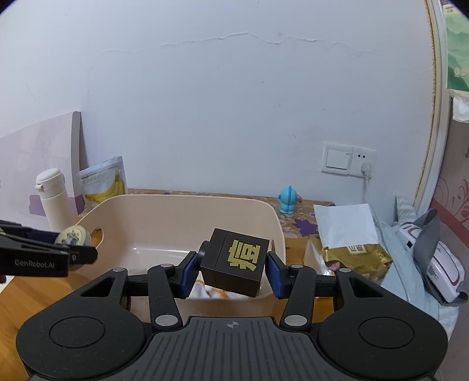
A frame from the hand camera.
Q: Keeping the beige plastic bin @ (147, 230) where it is, which way must the blue figurine be moved to reach it, right or left?
(A) left
(B) right
A: A
Q: Does the blue figurine measure more than 0.07 meters in width?
(A) No
(B) Yes
A: A
